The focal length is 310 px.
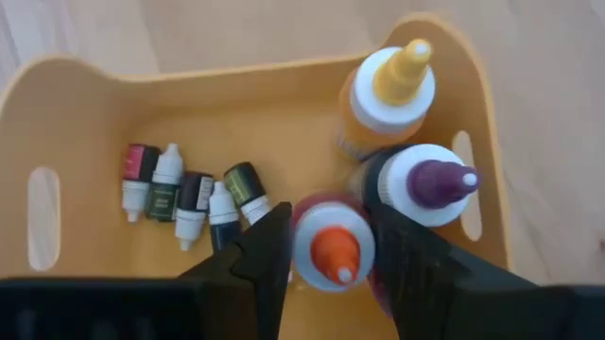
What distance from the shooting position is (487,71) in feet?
0.620

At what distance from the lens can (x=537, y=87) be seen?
186 mm

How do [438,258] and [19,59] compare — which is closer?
[438,258]

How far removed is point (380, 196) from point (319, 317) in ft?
0.362

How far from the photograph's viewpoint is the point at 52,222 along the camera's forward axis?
191 millimetres

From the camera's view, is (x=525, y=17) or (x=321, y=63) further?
(x=525, y=17)

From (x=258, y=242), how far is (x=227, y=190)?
112mm

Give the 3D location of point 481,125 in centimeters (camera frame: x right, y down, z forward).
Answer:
(7.1, -1.8, 12.1)

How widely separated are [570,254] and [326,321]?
0.477 feet

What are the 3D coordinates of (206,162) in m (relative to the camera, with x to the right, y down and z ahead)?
(-0.060, -0.004, 0.193)

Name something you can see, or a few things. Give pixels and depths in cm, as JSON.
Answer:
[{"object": "orange-capped bottle", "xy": [329, 247], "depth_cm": 8.2}]

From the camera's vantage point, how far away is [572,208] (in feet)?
0.582

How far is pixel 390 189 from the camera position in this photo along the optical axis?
0.335ft

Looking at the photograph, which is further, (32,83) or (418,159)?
(32,83)

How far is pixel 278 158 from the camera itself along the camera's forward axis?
0.191 meters

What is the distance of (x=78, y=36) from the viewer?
20.8cm

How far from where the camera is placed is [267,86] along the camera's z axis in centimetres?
16.6
